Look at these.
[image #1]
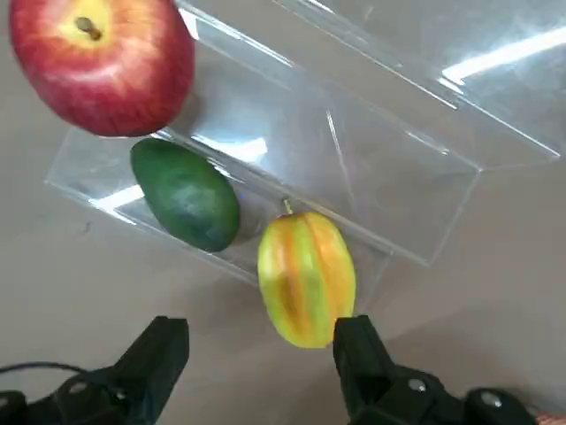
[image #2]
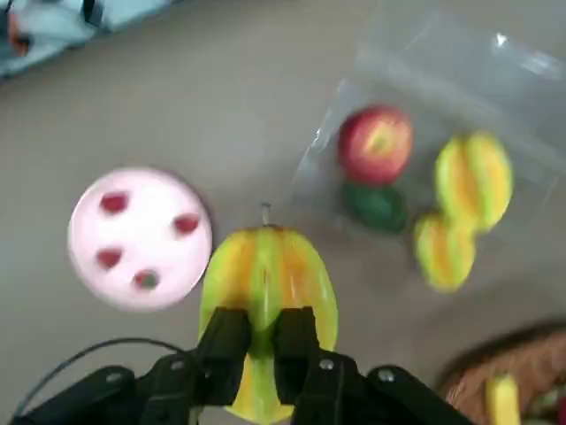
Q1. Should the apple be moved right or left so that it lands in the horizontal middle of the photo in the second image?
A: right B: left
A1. B

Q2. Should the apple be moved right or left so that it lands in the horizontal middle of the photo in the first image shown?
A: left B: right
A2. B

